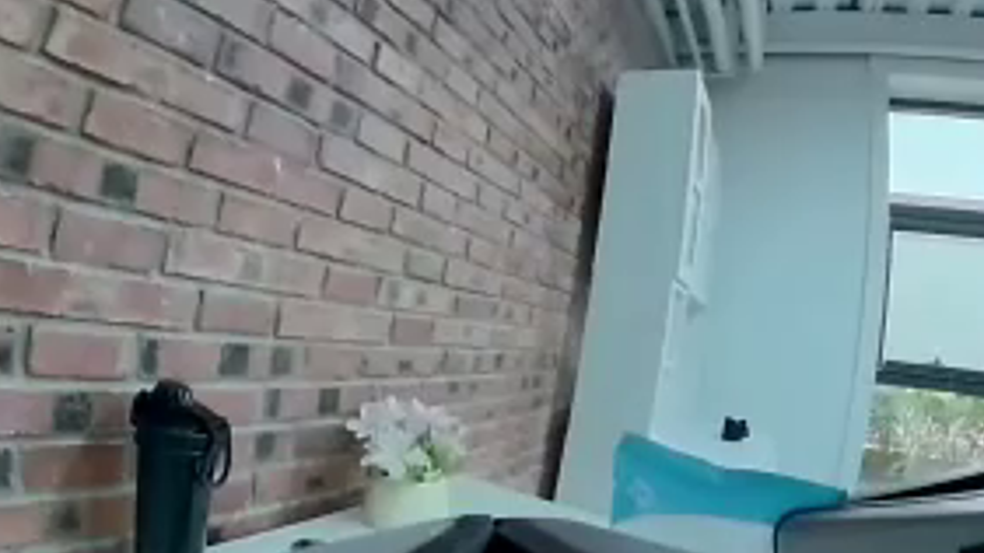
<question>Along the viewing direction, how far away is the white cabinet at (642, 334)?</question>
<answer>Depth: 1415mm.</answer>
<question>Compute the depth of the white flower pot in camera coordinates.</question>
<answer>Looks like 704mm.</answer>
